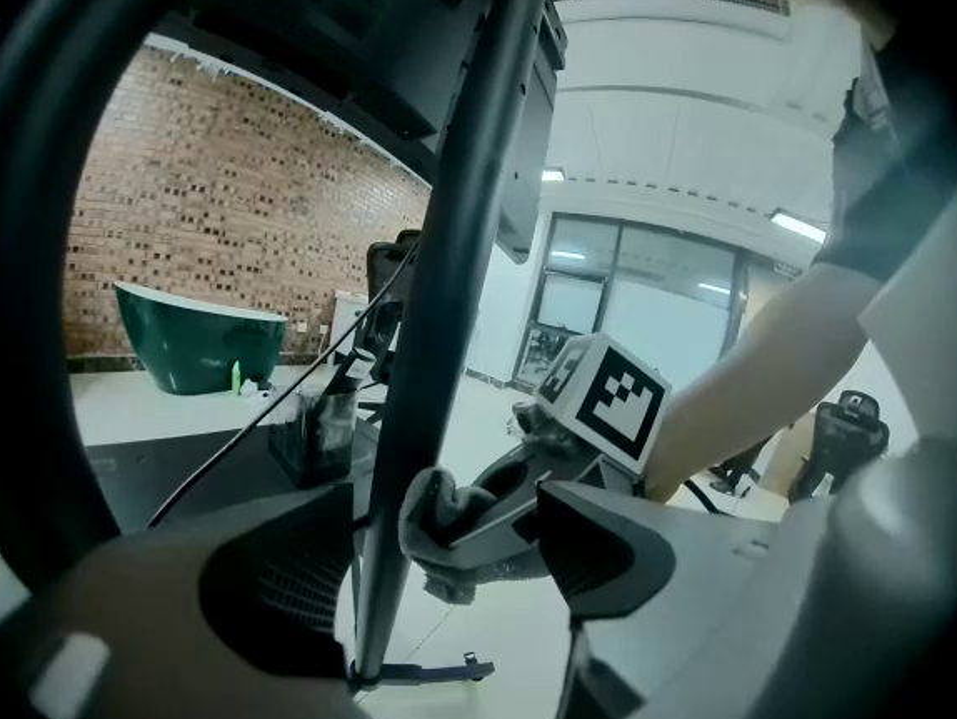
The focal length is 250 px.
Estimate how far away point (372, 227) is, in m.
2.73
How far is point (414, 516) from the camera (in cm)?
13.2
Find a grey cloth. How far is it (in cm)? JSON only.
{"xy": [439, 511], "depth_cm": 14.1}
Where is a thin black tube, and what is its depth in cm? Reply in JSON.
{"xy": [465, 199], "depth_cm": 13.5}
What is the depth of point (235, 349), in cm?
147.8
